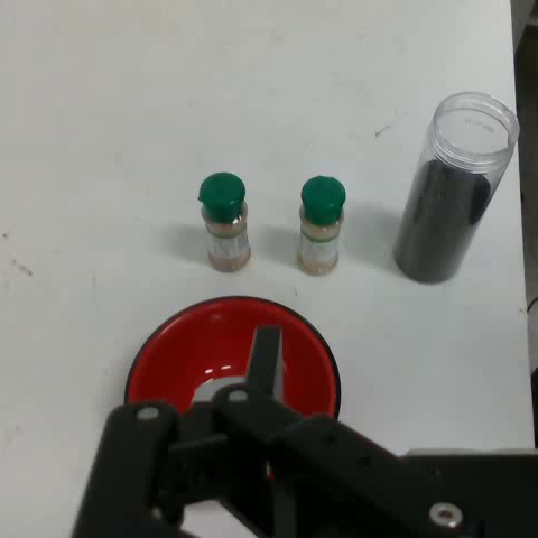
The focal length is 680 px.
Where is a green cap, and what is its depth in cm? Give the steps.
Pixel: (222, 193)
Edges: (216, 221), (226, 173)
Size in the image = sqrt((226 - 216)^2 + (221 - 173)^2) = 49 px
Actual size ≈ 4.0 cm
Depth = focal length * actual size / size in the image = 680 * 4.0 / 49 = 55.5 cm
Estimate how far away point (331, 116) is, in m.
0.72
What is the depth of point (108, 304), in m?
0.59
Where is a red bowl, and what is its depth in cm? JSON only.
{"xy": [202, 344], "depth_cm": 54.0}
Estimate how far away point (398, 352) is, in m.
0.58
